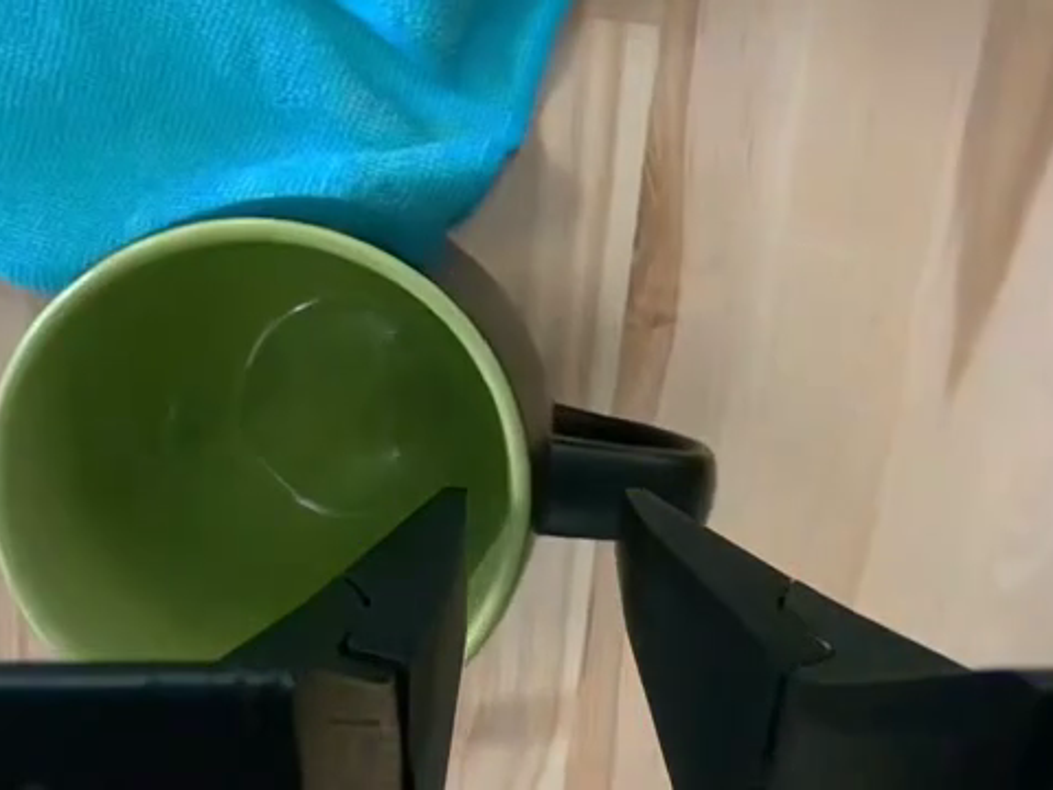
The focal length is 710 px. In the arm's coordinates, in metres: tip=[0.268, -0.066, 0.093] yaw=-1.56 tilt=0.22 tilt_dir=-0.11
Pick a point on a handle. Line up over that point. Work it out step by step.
Handle: at (613, 457)
Spot straight below the gripper: (546, 500)
Error right in the picture ≈ 0.012 m
Error up in the picture ≈ 0.007 m
Picture right, in the arm's axes = (cos(yaw), sin(yaw)) = (cos(-1.56), sin(-1.56)) = (0.011, -1.000)
Picture up, in the arm's axes = (-sin(yaw), cos(yaw)) = (1.000, 0.011)
Move = error right * picture right + error up * picture up = 0.012 * (0.011, -1.000) + 0.007 * (1.000, 0.011) = (0.007, -0.012) m
New position = tip + move = (0.268, -0.066) + (0.007, -0.012) = (0.275, -0.078) m
Length of the move = sqrt(0.007^2 + (-0.012)^2) = 0.014 m
Lined up before the move (within 0.02 m)? 0.014 < 0.02, so yes
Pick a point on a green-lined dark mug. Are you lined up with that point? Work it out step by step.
Green-lined dark mug: at (262, 382)
Spot straight below the gripper: (546, 500)
Error right in the picture ≈ -0.067 m
Error up in the picture ≈ 0.015 m
Picture right, in the arm's axes = (cos(yaw), sin(yaw)) = (cos(-1.56), sin(-1.56)) = (0.011, -1.000)
Picture up, in the arm's axes = (-sin(yaw), cos(yaw)) = (1.000, 0.011)
Move = error right * picture right + error up * picture up = -0.067 * (0.011, -1.000) + 0.015 * (1.000, 0.011) = (0.014, 0.067) m
New position = tip + move = (0.268, -0.066) + (0.014, 0.067) = (0.282, 0.001) m
Length of the move = sqrt(0.014^2 + 0.067^2) = 0.068 m
Lined up (within 0.02 m)? 0.068 >= 0.02, so no
